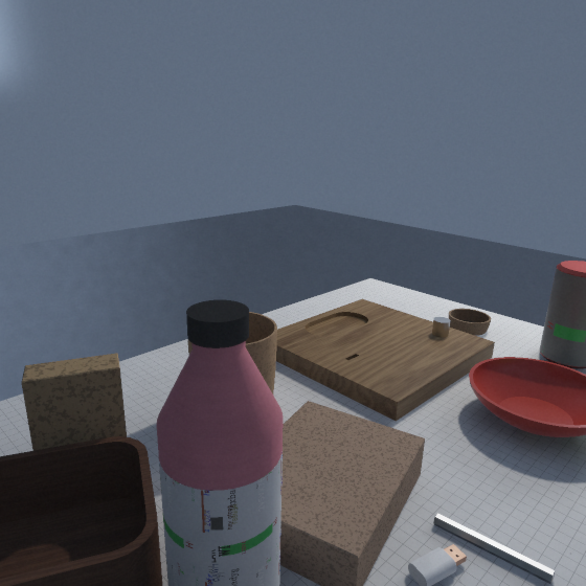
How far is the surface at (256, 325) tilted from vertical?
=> about 1 deg
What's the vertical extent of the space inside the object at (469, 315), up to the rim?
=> about 1.7 centimeters
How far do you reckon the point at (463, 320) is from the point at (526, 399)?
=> about 22.6 centimeters
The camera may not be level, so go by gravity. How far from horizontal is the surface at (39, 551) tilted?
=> about 0 deg
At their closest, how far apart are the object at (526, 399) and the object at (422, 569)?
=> about 15.2 centimeters
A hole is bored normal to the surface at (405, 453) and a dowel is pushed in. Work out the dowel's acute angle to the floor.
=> about 90 deg
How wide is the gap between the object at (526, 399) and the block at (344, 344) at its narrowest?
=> about 2.8 centimeters
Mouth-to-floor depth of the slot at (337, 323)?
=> about 0.6 centimeters
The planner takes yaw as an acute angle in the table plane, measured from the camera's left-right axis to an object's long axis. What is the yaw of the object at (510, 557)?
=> about 38 deg
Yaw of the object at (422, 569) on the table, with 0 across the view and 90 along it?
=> about 30 deg
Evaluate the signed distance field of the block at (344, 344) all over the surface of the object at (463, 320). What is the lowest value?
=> about 3.6 centimeters
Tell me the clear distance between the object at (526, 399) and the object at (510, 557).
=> about 13.1 centimeters
